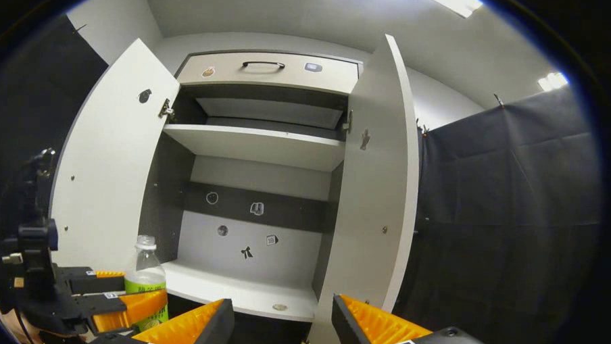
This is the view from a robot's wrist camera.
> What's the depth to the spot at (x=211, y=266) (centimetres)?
60 cm.
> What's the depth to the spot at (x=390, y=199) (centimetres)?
24 cm.
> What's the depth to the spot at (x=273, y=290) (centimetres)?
52 cm.
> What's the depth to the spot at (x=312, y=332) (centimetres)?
37 cm.
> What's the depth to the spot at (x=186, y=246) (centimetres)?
61 cm.
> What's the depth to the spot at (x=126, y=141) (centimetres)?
34 cm.
